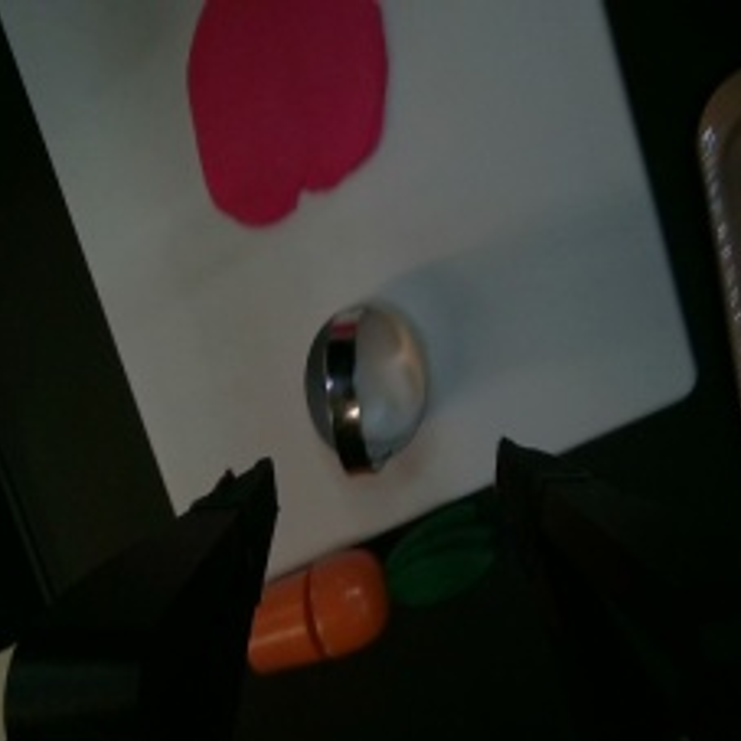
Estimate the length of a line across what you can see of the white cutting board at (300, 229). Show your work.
True size ≈ 27.3 cm
Endpoints: (101, 300), (628, 114)
Size in the image = sqrt((628 - 101)^2 + (300 - 114)^2) = 559 px
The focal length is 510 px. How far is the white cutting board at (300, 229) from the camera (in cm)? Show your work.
Depth = focal length * true size / size in the image = 510 * 27.3 / 559 = 24.9 cm
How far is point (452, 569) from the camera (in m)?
0.264
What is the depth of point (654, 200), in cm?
22.3
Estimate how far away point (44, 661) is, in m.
0.072
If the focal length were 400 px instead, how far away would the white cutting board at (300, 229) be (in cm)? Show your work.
Depth = focal length * true size / size in the image = 400 * 27.3 / 559 = 19.5 cm
